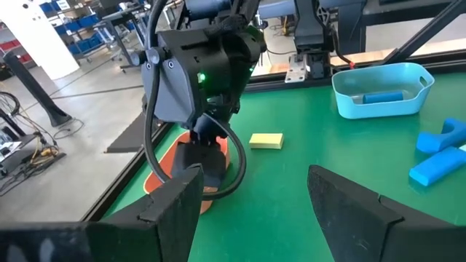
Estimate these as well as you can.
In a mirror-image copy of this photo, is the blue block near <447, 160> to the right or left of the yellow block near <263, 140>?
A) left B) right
A
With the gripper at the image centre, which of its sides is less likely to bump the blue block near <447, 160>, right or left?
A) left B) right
A
